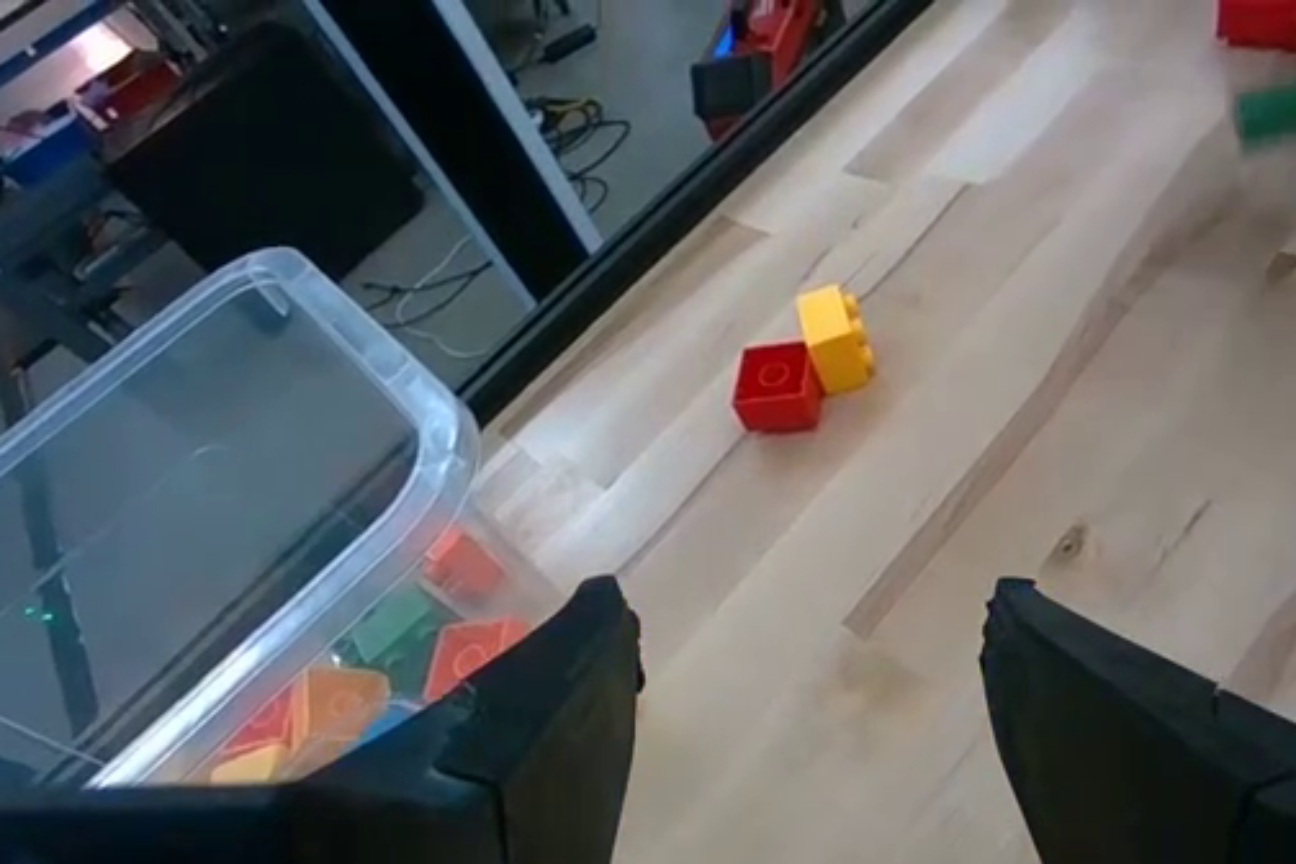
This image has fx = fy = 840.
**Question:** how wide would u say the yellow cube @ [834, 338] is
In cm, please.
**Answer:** 2.7 cm

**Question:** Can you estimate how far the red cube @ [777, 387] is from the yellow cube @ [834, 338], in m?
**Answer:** 0.031 m

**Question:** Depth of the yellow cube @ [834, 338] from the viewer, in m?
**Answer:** 0.337 m

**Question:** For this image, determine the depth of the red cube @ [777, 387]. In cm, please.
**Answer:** 34.7 cm

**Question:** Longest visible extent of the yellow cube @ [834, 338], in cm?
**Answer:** 4.5 cm

